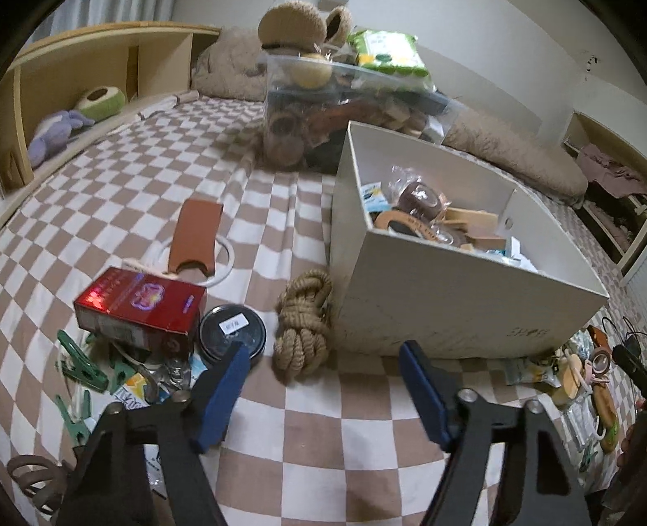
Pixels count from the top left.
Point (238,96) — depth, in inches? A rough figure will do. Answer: Around 28 inches
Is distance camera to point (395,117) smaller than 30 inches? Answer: Yep
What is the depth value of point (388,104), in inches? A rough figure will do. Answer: Around 14 inches
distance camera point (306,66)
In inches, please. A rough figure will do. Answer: Around 11 inches
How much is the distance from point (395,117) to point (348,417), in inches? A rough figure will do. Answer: Around 17 inches
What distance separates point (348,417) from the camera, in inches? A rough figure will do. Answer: Around 6 inches
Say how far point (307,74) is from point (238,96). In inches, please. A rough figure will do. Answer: Around 23 inches
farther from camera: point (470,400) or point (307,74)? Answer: Point (307,74)
